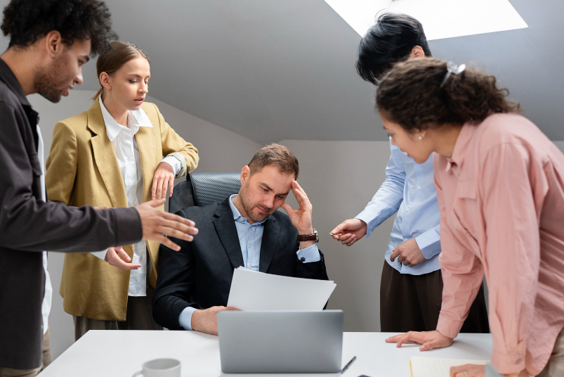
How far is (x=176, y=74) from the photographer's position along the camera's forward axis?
309 centimetres

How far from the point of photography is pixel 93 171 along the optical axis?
1.92 m

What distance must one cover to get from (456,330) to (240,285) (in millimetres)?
577

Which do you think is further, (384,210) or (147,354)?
(384,210)

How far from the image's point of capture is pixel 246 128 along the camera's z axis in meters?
3.48

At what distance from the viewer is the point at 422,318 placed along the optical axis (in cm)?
193

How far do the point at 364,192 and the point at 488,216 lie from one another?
6.92 ft

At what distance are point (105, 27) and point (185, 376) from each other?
88 centimetres

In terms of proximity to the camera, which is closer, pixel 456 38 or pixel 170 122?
pixel 456 38

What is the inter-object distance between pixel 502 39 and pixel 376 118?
0.90 m

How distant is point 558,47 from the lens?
1.93 m

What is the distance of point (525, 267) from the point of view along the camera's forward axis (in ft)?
3.40

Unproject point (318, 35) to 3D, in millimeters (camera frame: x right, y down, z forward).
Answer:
(170, -711, 2482)

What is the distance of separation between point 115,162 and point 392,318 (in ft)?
3.83

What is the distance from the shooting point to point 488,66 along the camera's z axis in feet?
7.19

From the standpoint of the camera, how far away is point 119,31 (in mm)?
2891

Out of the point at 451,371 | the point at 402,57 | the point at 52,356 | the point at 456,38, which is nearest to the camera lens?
the point at 451,371

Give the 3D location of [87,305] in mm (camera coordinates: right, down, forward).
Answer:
(-710, 426, 1948)

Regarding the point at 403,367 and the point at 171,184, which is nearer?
the point at 403,367

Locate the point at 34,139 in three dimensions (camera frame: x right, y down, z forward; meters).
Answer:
(-0.56, -0.11, 1.20)

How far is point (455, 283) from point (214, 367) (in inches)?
25.1

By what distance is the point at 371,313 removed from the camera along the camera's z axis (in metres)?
3.26

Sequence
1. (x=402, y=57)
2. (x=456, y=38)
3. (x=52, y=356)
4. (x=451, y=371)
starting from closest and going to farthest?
(x=451, y=371) < (x=402, y=57) < (x=456, y=38) < (x=52, y=356)
